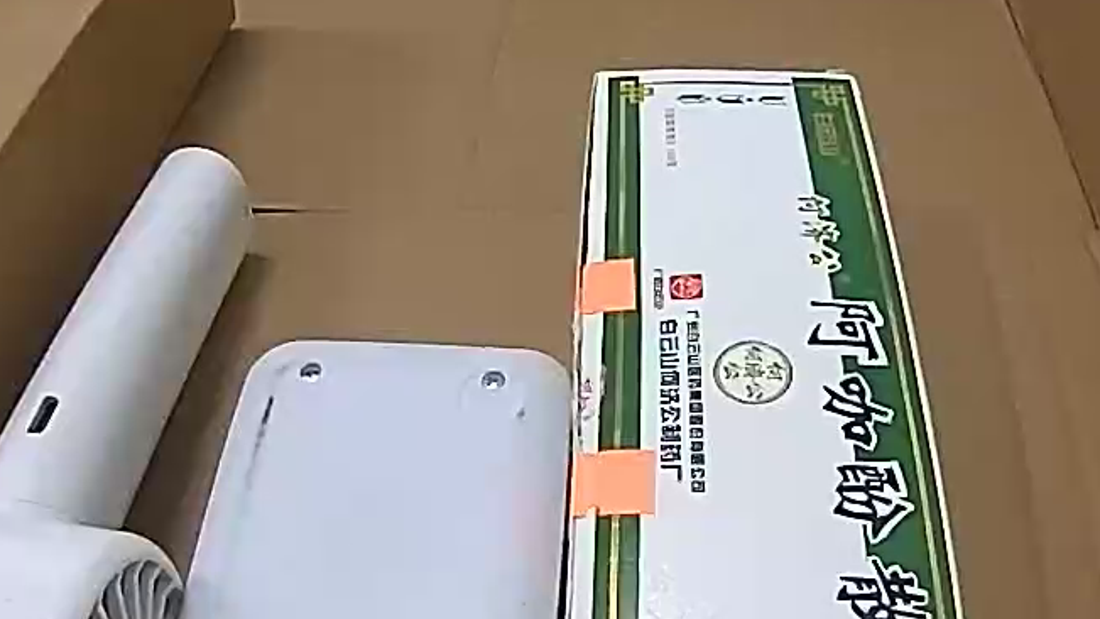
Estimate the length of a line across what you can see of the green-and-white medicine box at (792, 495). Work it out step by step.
Physical span ≈ 5.8 cm
Endpoints: (568, 495), (942, 495)
Span in pixels = 942 − 568 = 374 px
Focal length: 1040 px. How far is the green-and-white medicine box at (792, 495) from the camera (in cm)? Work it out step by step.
Depth = focal length × physical span / span in pixels = 1040 × 5.8 / 374 = 16.1 cm
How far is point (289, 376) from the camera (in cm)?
19.1
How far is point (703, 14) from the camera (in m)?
0.30
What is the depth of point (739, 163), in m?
0.20
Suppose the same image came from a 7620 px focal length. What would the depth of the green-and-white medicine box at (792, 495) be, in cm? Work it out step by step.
Depth = focal length × physical span / span in pixels = 7620 × 5.8 / 374 = 118.2 cm
